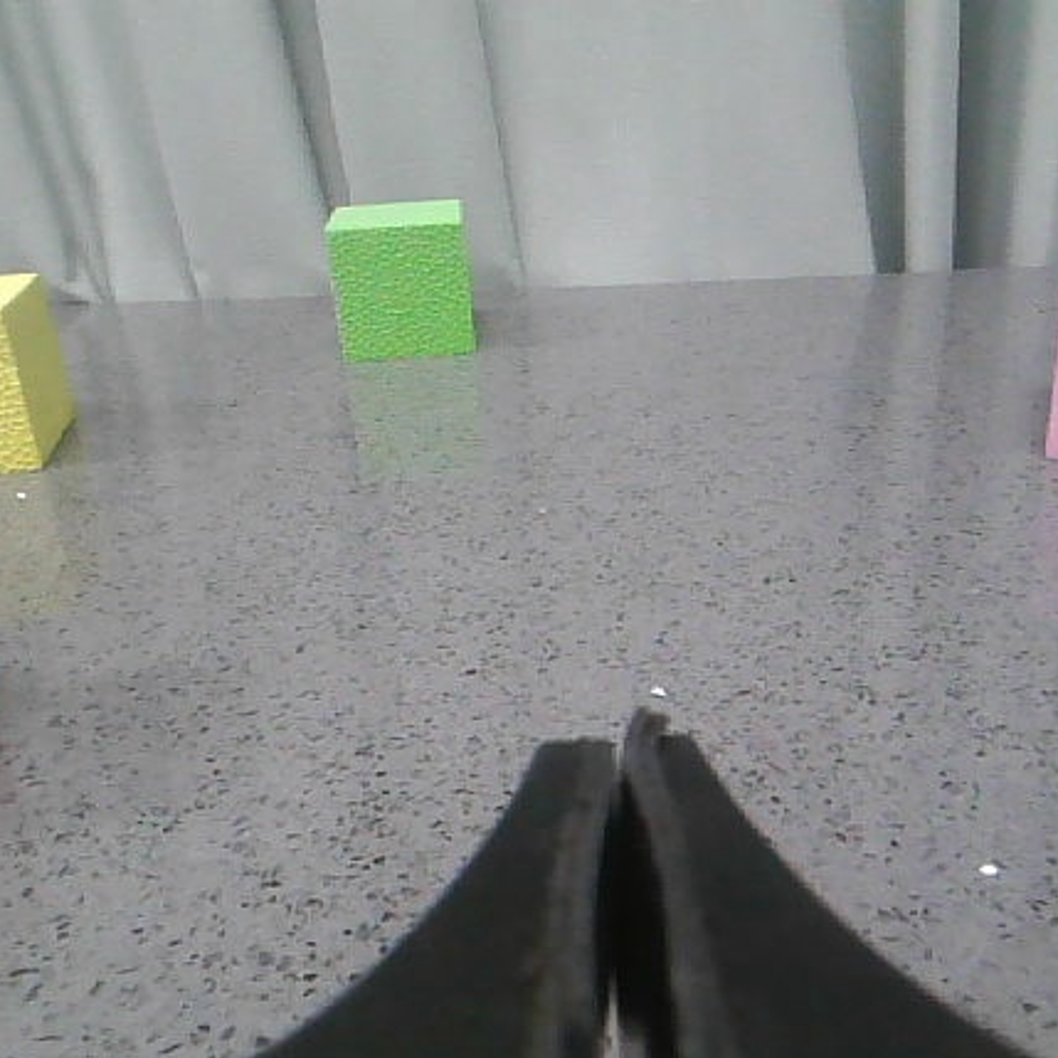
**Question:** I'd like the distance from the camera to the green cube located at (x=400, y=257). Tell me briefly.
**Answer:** About 54.1cm from the camera.

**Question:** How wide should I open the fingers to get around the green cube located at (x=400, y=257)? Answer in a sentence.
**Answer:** I'd say 6.1cm.

